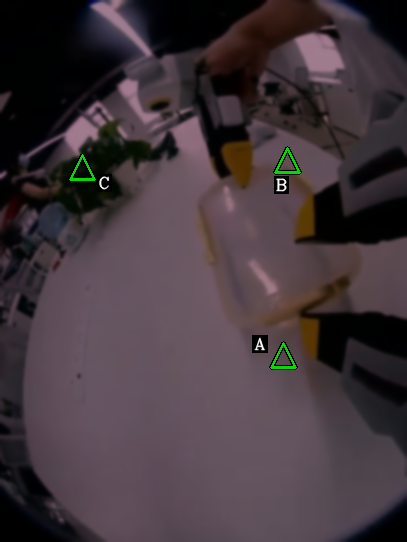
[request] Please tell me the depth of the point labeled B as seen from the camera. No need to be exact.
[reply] It's 12 inches away.
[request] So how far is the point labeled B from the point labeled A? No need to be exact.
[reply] It comes to 14 inches.
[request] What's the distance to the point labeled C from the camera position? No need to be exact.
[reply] Its depth is about 16 inches.
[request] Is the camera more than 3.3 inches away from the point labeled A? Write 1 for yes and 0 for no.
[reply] 1
